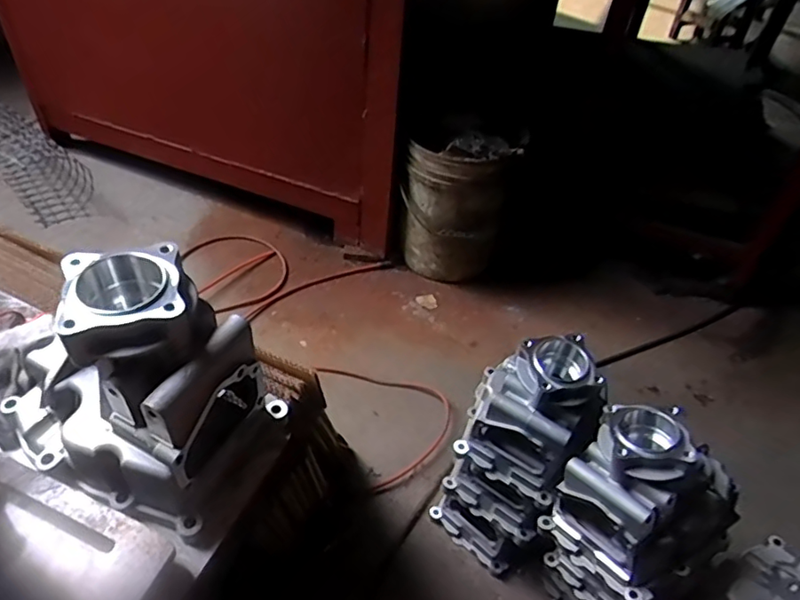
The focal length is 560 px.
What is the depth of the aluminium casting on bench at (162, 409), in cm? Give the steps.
Endpoints: (56, 307), (289, 422)
Actual size ~ 22.5 cm
Apparent size = sqrt((289 - 56)**2 + (422 - 307)**2) = 260 px
Distance from the camera = focal length * actual size / apparent size = 560 * 22.5 / 260 = 48.5 cm
